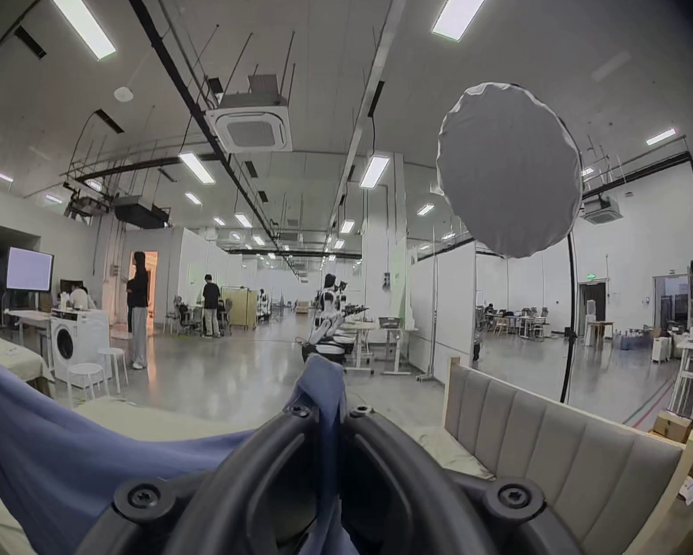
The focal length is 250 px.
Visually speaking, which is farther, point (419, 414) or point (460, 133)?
point (419, 414)

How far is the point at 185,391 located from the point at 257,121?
11.271ft

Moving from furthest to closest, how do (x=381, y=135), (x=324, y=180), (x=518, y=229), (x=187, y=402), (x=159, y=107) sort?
(x=324, y=180), (x=381, y=135), (x=159, y=107), (x=187, y=402), (x=518, y=229)

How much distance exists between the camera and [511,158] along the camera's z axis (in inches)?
35.28

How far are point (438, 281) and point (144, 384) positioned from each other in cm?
416.5

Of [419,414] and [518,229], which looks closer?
[518,229]

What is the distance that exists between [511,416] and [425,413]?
188.3 cm

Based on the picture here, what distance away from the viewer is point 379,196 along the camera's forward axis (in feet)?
22.029

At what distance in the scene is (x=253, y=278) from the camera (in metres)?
8.040

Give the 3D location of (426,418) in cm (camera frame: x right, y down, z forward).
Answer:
(80.1, 135.5, 216.5)

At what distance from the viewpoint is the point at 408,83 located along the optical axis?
4.029 metres

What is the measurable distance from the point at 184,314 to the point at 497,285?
11187mm

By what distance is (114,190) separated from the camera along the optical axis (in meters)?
5.062

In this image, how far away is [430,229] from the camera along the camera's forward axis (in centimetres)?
943.6

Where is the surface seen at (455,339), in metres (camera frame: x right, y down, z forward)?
(1.348, 0.746, 2.887)

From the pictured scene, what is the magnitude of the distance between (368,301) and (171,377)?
470.9 cm

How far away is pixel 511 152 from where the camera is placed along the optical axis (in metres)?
0.881

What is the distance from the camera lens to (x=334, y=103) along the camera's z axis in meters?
4.744

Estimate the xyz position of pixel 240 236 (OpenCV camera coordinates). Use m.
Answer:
(-3.621, -1.460, 8.213)

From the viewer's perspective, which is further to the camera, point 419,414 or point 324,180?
point 324,180

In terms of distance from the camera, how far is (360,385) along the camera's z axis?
321.7 cm

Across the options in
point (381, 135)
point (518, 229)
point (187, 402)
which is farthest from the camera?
point (381, 135)

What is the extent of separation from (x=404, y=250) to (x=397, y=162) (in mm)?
3998
